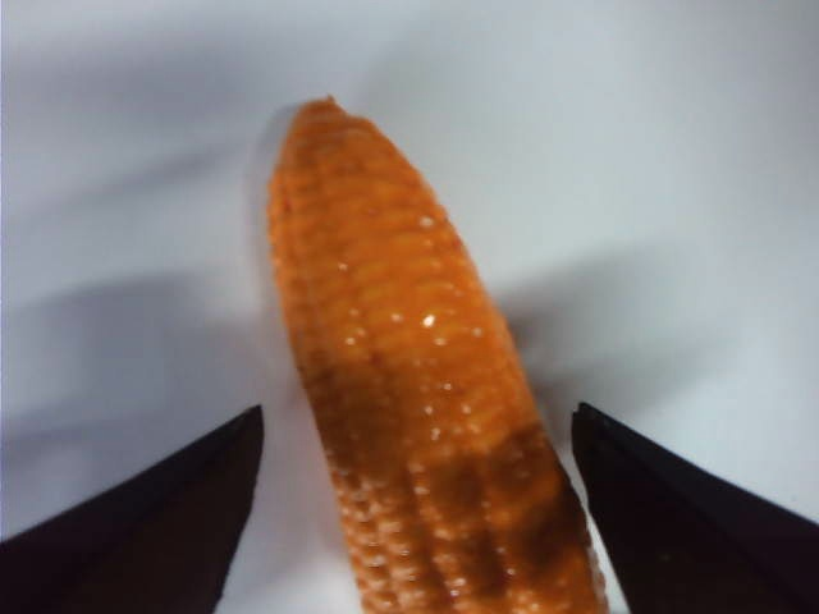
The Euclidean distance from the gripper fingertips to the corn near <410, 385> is 0.028 meters.
